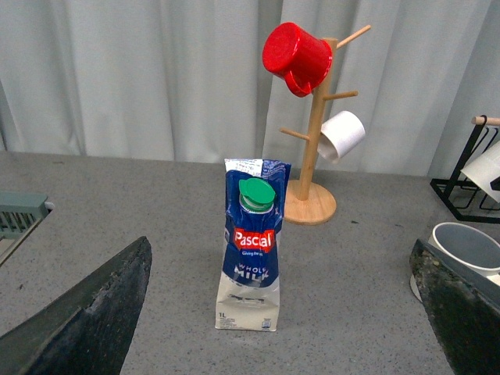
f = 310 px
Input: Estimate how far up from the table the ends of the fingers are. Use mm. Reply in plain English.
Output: The tips are 279 millimetres up.
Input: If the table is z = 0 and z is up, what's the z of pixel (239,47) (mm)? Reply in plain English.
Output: It's 250 millimetres up.
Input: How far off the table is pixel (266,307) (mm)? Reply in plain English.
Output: It's 52 millimetres up.
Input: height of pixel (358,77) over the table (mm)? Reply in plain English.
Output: It's 214 millimetres up.
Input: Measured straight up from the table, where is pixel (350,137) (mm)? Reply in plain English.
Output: Its height is 145 millimetres.
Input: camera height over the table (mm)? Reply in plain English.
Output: It's 350 millimetres up.
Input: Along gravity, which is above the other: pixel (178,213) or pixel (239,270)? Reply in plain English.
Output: It's pixel (239,270).
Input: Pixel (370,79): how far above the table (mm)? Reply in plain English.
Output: It's 211 millimetres up.
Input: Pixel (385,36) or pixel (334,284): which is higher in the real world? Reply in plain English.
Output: Pixel (385,36) is higher.
